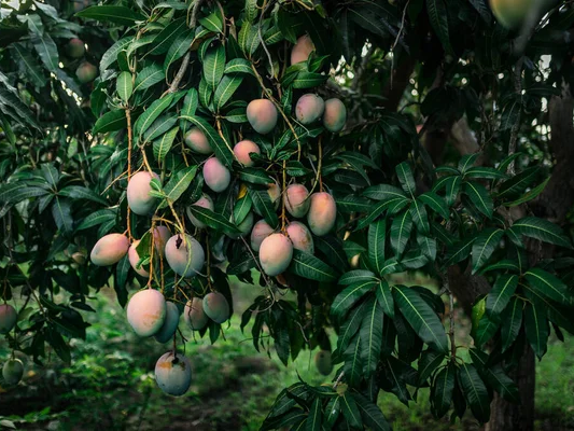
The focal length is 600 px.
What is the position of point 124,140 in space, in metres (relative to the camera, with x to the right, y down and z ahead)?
(-0.38, -0.17, 1.39)

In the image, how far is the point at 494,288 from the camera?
3.69ft

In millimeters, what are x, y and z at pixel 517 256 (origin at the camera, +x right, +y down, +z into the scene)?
(457, 82, 1189)

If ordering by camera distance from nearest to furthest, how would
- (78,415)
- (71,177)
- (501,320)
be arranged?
1. (501,320)
2. (71,177)
3. (78,415)

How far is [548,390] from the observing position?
3.61m

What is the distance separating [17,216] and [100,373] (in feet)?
4.55

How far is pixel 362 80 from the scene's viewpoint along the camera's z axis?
10.0ft

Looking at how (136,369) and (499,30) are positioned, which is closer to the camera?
(499,30)

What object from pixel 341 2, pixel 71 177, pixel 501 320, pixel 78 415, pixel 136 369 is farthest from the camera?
pixel 136 369

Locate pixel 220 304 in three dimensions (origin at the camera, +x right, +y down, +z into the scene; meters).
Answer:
(-0.14, 0.19, 1.26)

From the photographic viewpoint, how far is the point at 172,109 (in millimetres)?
1227

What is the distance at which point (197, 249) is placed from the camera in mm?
1111

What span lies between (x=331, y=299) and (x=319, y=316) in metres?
0.19

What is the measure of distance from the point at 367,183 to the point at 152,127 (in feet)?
1.59

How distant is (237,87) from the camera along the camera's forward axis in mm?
1242

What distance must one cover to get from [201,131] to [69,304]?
1.20 m

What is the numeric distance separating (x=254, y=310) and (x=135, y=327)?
1.57 feet

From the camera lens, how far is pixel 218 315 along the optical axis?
1.27 meters

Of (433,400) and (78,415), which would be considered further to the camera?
(78,415)

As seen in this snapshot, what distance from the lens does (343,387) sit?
1300 mm

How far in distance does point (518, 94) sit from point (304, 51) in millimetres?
633

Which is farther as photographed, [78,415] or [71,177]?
[78,415]

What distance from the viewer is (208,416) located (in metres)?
3.30
